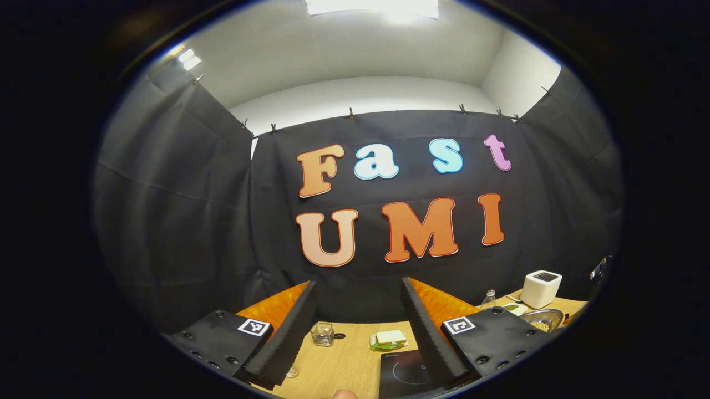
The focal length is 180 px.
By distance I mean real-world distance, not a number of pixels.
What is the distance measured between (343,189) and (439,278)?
0.642 m

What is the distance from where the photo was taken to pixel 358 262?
71.6 centimetres

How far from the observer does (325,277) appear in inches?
28.45

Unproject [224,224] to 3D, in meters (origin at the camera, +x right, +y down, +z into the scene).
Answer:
(-0.545, 0.109, 0.594)

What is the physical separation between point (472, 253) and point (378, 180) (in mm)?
597

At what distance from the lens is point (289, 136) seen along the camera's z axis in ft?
3.225

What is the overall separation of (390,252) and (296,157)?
2.414 feet

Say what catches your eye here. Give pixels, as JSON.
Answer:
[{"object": "flat black plate", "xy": [213, 341]}]

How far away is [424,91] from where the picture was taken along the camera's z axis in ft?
5.050

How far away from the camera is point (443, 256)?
2.206 feet

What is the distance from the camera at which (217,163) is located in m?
0.591

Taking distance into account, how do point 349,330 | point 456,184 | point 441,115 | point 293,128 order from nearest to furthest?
point 349,330
point 456,184
point 441,115
point 293,128

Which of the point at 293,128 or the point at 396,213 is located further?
the point at 293,128

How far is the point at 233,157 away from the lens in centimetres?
72.7

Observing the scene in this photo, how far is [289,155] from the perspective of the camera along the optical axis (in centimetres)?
93.2

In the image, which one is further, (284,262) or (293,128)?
(293,128)

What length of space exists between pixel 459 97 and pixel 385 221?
2.025 metres

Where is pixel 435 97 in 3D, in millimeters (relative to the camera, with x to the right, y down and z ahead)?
(887, -1308, 1496)
